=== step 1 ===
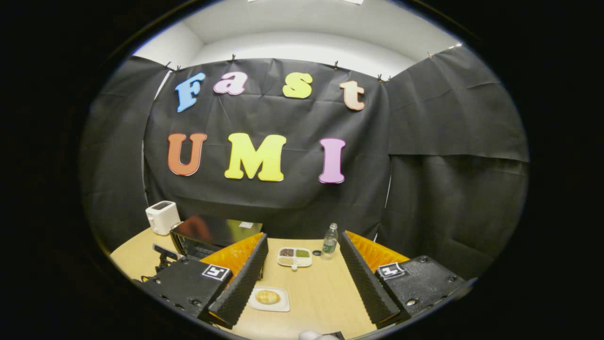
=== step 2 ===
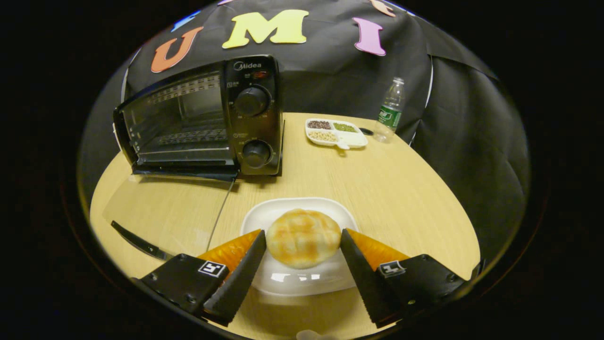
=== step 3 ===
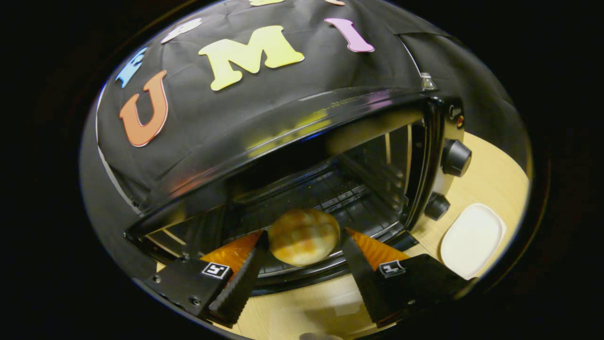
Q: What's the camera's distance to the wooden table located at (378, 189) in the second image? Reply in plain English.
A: Roughly 27.4 cm.
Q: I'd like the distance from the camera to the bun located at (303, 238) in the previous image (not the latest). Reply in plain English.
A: 12.7 cm from the camera.
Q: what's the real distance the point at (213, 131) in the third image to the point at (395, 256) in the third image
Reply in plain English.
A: They're about 53.7 cm apart.
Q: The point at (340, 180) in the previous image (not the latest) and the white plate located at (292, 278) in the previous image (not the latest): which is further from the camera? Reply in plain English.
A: The point at (340, 180) in the previous image (not the latest) is more distant.
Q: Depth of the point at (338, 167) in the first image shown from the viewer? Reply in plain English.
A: Close to 92.1 cm.
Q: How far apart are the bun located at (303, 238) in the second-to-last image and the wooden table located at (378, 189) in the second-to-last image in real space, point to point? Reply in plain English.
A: 21.2 cm
